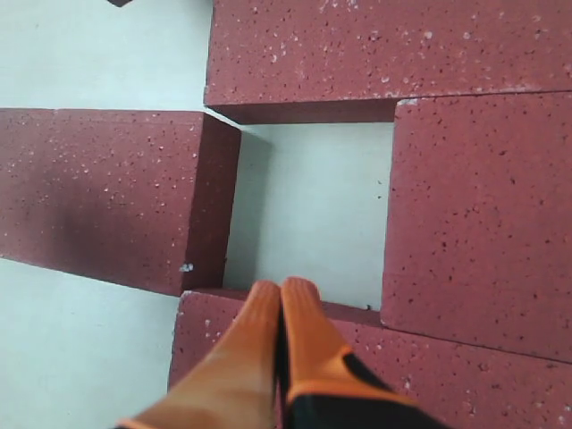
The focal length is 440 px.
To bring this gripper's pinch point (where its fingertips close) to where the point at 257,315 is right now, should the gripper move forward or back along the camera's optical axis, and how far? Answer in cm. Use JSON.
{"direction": "back", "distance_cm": 2.6}

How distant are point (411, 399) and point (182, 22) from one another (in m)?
0.318

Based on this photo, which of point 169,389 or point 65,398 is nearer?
point 169,389

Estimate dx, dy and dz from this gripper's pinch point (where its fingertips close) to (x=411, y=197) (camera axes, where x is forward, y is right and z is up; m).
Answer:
(0.105, 0.065, 0.031)

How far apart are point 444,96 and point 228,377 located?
0.635 ft

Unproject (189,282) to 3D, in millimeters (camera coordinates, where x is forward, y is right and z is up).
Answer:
(283, -61, -55)

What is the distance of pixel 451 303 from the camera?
212 mm

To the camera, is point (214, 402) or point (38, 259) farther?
point (38, 259)

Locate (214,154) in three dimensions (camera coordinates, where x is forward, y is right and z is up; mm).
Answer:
(297, -48, 29)

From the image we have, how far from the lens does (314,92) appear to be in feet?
0.841

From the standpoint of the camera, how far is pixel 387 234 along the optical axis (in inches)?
8.98

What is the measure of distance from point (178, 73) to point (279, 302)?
298 mm

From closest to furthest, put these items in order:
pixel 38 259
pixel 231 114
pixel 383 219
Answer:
pixel 383 219 → pixel 231 114 → pixel 38 259

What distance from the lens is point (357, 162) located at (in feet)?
0.934

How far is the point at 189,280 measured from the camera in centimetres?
28.2

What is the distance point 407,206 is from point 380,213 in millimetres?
50

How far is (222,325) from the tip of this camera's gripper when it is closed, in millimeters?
155

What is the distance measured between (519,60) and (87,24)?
36.7cm

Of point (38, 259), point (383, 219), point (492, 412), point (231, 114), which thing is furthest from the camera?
point (38, 259)

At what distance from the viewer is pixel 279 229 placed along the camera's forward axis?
30.4 cm

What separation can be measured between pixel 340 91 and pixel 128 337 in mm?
252

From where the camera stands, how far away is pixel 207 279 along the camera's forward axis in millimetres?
299

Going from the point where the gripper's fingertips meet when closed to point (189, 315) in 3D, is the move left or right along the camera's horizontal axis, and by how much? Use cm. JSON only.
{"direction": "left", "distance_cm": 5.9}

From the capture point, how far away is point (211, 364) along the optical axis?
0.250 ft

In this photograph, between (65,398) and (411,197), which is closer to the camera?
(411,197)

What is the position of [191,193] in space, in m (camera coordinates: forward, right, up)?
(0.282, -0.060, 0.002)

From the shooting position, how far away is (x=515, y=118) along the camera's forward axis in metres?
0.209
